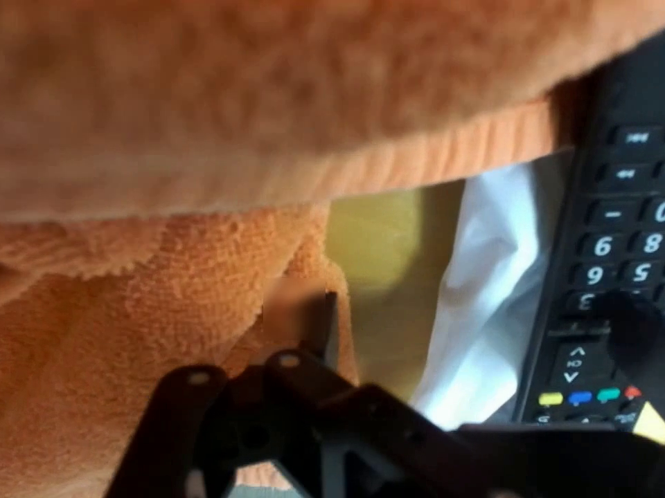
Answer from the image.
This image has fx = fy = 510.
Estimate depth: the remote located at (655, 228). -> 13.9 centimeters
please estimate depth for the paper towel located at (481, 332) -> 17.4 centimeters
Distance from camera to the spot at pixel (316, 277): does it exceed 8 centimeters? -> yes
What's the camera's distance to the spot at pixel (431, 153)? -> 10.5 centimeters
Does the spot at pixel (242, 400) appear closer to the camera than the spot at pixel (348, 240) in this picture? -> yes
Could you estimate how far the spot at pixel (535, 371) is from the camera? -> 17.0 centimeters
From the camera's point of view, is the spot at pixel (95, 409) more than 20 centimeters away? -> no
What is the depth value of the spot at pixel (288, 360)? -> 11.5 centimeters
